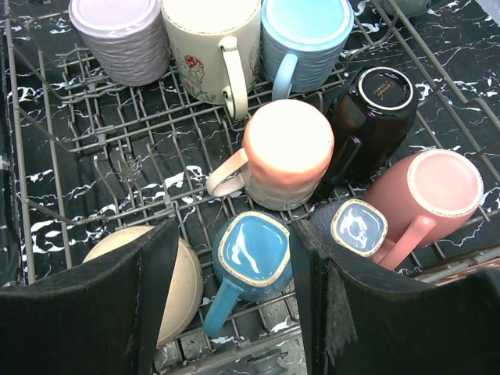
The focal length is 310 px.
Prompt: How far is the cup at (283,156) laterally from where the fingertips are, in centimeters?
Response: Right by 3.8 cm.

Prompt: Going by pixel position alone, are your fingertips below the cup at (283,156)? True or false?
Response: True.

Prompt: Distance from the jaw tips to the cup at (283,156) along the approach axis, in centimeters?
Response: 10.6 cm.

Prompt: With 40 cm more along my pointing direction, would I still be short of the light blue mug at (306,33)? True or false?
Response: False.

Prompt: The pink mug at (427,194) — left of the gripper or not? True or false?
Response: False.

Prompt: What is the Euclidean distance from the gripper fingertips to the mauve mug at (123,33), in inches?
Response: 11.1 in.

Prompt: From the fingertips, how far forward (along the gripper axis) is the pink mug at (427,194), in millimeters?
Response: 63 mm.

